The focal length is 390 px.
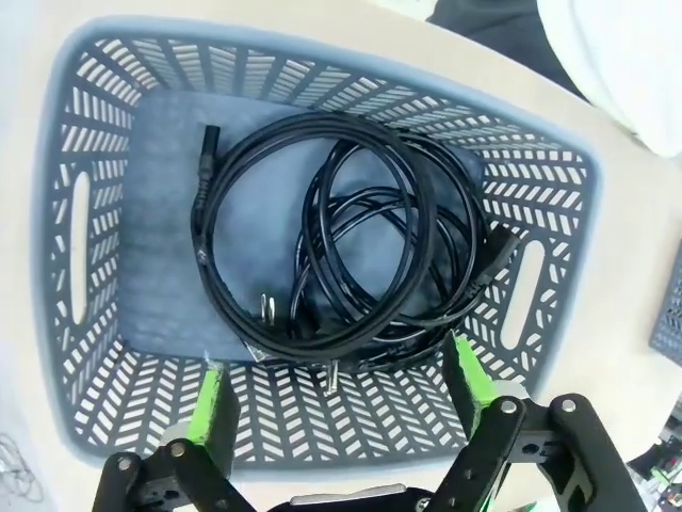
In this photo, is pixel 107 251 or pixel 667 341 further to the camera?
pixel 667 341

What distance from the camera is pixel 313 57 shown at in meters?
0.15

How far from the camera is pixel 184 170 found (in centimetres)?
24.9

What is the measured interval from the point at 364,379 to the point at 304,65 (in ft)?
0.80

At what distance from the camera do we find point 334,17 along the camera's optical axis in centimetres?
25.1

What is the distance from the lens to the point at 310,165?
275 mm

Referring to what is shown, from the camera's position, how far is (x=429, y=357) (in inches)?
13.25

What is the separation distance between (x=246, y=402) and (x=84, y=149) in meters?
0.20

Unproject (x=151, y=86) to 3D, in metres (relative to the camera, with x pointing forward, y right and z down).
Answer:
(0.218, -0.127, -0.117)

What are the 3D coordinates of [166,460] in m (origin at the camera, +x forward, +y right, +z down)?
(0.089, -0.048, 0.054)

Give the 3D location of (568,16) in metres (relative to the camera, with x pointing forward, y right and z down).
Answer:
(0.296, 0.237, -0.257)

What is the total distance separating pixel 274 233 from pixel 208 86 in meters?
0.12

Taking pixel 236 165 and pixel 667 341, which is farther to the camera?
pixel 667 341

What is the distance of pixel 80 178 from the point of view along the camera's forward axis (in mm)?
164

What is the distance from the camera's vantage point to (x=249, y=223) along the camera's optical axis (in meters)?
0.27

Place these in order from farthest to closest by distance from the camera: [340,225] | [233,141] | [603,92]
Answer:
[603,92]
[340,225]
[233,141]

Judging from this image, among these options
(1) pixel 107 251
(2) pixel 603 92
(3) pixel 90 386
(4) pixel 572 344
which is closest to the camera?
(3) pixel 90 386

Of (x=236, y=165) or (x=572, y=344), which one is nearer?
(x=236, y=165)

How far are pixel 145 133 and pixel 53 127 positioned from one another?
115 millimetres

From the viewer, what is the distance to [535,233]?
0.840ft

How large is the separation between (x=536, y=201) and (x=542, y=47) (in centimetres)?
21.1

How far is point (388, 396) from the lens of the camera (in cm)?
29.3

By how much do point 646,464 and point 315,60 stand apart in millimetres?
1164
